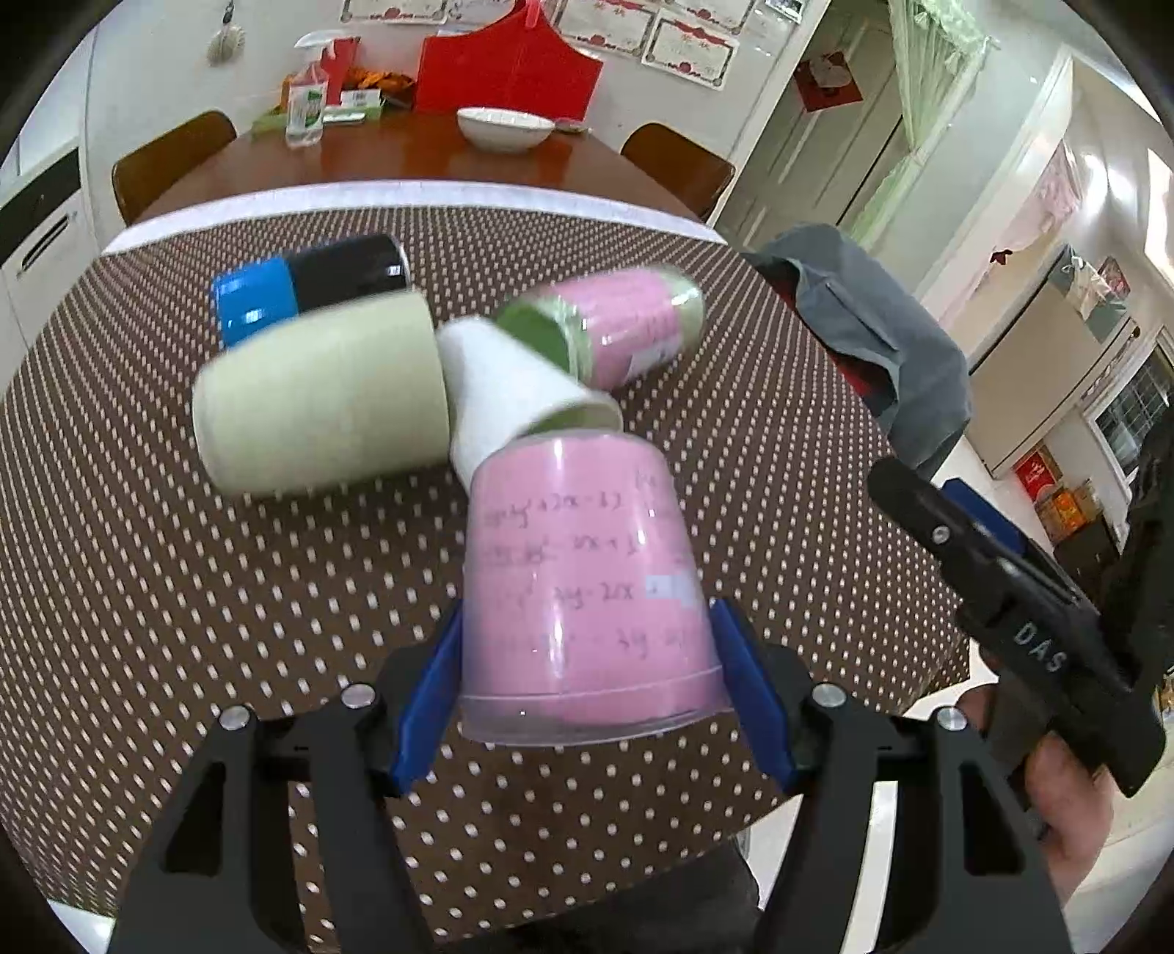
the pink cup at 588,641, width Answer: ~53 mm
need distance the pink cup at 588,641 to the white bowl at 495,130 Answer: ~742 mm
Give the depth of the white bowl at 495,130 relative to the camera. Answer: ~519 mm
